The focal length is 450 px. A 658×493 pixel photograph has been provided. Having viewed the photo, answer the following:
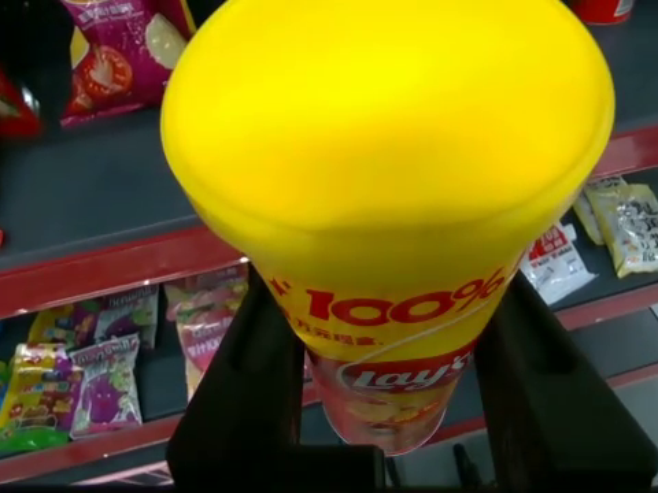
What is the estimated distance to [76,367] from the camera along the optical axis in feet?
2.328

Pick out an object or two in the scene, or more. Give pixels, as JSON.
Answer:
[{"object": "held can", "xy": [384, 163]}]

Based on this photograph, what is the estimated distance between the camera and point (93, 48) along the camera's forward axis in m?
0.410

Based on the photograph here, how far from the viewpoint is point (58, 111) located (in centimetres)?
46.5

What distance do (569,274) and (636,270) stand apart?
123mm

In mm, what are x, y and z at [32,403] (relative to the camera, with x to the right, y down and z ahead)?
(-453, 240, 685)

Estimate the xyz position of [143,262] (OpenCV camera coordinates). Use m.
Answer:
(-0.145, 0.013, 0.352)

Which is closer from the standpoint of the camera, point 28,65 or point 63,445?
point 28,65

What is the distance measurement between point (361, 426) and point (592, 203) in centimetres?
86.1

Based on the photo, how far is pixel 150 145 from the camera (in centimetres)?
42.0

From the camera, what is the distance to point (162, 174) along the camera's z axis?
390 mm

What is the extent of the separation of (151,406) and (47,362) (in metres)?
0.192

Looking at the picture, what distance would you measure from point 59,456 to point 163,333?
8.90 inches

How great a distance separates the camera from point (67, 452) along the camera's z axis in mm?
668

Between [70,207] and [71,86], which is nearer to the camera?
[70,207]

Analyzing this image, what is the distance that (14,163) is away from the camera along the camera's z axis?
16.65 inches

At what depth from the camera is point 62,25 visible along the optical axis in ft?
1.620
